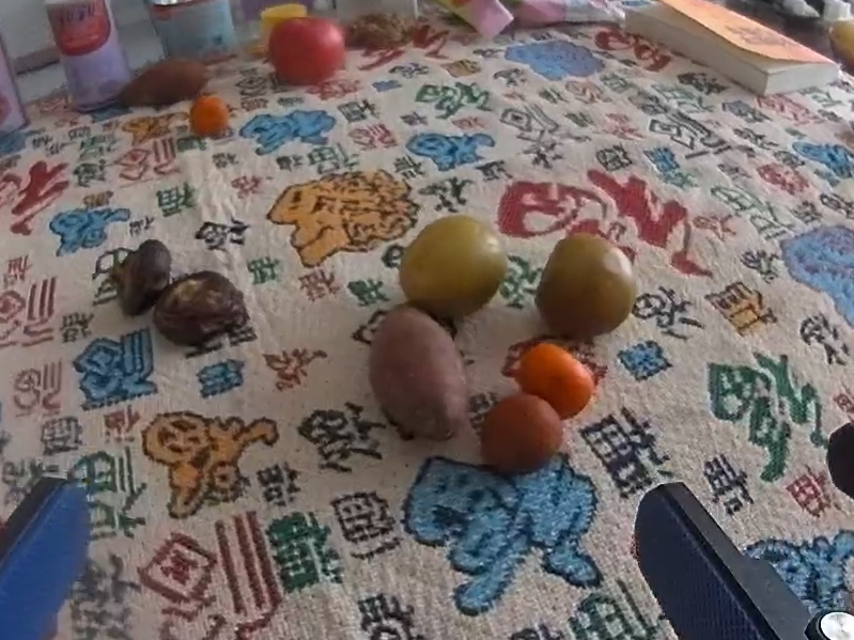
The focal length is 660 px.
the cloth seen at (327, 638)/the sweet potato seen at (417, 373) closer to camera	cloth
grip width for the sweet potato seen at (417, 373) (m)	0.039
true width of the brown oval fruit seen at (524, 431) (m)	0.032
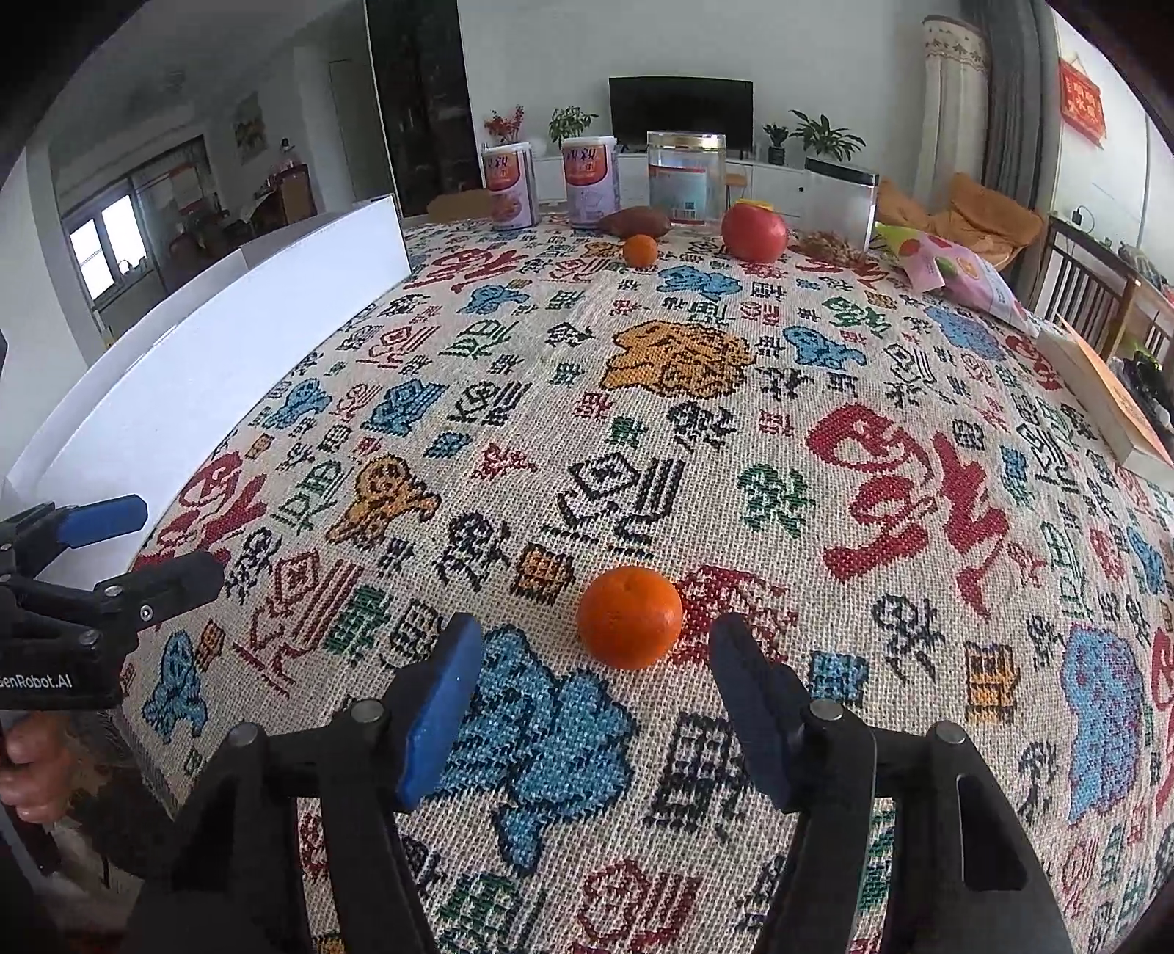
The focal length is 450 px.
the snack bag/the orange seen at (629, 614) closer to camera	orange
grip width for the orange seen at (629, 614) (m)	0.031
